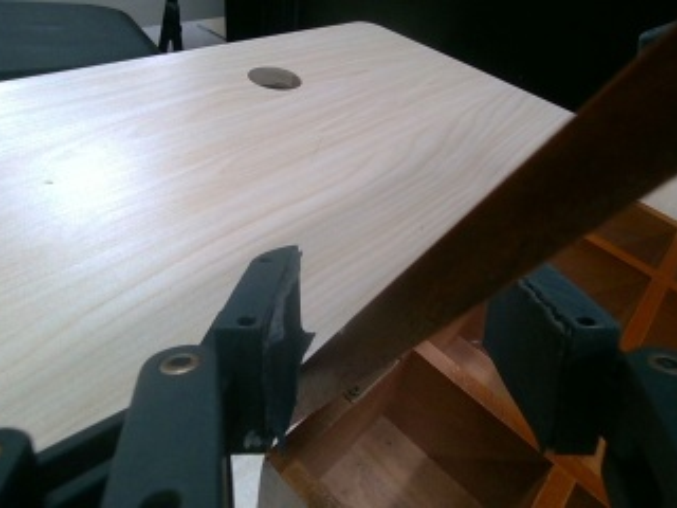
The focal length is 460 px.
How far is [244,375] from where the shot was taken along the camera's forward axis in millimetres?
74

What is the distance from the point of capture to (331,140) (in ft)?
1.192

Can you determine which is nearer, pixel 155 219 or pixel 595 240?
pixel 595 240

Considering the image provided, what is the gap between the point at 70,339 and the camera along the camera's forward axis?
0.200 metres

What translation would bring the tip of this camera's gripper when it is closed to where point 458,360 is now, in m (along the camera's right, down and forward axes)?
(0.047, 0.046, 0.114)

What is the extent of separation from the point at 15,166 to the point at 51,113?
0.067 metres

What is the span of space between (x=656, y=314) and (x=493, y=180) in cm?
17.0

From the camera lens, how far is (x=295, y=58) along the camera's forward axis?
476 mm

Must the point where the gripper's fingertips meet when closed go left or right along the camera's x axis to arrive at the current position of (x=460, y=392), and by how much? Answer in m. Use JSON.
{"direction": "right", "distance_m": 0.029}

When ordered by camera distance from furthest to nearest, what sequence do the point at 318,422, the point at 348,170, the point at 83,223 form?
the point at 348,170 > the point at 83,223 > the point at 318,422

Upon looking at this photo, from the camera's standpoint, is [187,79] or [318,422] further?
[187,79]

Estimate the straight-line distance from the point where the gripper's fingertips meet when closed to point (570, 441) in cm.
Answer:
5.3

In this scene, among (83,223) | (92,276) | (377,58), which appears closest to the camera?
(92,276)

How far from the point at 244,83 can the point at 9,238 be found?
0.242 m

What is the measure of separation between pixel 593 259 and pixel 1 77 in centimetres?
89.4

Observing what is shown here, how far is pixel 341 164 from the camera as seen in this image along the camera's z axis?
34.2cm

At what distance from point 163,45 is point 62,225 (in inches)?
33.66

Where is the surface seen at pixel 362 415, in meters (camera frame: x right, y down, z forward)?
(0.009, 0.058, 0.165)

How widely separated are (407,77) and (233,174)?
0.886 ft

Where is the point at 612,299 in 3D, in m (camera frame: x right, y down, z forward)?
(0.143, 0.024, 0.235)

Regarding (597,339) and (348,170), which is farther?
(348,170)

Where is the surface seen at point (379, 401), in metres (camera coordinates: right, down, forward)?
(0.016, 0.055, 0.171)

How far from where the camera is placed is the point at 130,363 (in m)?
0.197

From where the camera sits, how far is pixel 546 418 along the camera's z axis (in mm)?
74

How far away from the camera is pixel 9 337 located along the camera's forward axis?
19.6cm

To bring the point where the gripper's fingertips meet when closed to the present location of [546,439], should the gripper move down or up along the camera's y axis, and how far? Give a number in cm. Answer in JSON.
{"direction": "down", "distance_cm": 2.3}

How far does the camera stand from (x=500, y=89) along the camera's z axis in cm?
51.5
